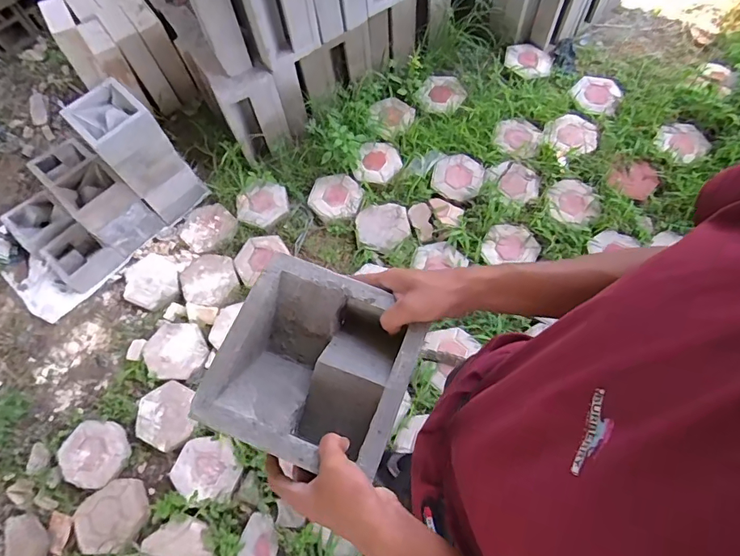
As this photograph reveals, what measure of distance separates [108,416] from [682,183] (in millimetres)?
2257

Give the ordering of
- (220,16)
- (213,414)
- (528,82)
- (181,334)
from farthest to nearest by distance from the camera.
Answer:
(528,82) → (181,334) → (220,16) → (213,414)

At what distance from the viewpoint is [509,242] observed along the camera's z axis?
1.697m

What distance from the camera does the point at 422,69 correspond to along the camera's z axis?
1.917 meters

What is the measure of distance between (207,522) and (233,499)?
0.304ft

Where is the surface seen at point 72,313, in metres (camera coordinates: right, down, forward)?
(-1.124, 0.136, 1.718)

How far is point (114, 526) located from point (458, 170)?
1.677 metres

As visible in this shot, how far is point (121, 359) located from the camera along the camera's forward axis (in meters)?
1.619

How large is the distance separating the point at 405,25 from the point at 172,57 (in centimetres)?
92.8

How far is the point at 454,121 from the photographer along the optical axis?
6.199 ft

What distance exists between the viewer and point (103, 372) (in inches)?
62.83

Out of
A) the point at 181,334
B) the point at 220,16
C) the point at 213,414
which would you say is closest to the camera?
the point at 213,414

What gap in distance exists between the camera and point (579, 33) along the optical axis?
2.262 m

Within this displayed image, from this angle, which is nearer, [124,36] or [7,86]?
[124,36]

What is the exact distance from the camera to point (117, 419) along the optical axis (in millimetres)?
1507

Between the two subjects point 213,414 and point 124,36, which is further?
point 124,36

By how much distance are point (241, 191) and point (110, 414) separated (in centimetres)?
91.2

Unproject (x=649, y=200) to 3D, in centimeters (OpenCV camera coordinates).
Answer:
(108.7, -29.9, 176.5)

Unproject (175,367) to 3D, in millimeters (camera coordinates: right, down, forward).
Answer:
(-665, 306, 1556)

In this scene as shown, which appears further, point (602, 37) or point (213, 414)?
point (602, 37)

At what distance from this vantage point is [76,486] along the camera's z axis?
143.4cm

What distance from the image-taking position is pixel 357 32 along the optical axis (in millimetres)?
1642

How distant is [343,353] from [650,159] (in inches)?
73.30
